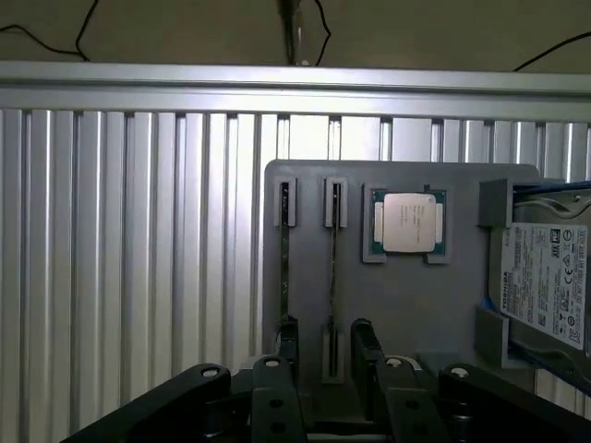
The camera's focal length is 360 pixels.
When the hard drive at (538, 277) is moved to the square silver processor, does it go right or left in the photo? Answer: left
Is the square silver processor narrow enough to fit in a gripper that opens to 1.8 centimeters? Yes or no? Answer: no
